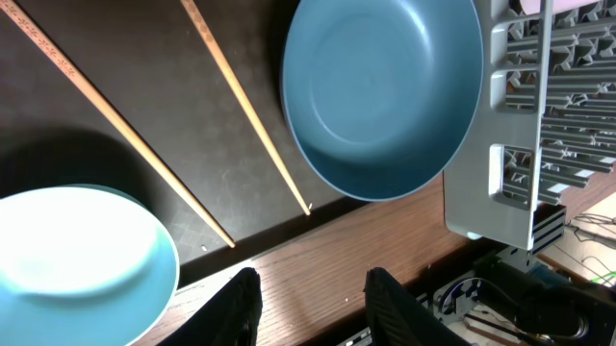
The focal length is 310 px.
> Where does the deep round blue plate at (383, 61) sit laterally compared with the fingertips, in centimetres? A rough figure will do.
Right by 7 cm.
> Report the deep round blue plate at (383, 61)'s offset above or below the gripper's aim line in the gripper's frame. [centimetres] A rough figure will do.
Up by 4 cm.
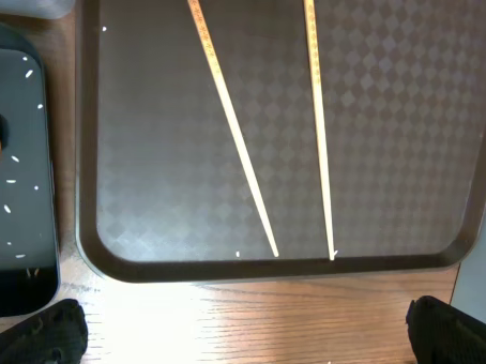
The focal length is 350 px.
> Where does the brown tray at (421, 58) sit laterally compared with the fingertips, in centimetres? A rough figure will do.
Right by 17 cm.
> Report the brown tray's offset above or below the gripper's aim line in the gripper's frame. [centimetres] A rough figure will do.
Up by 4 cm.
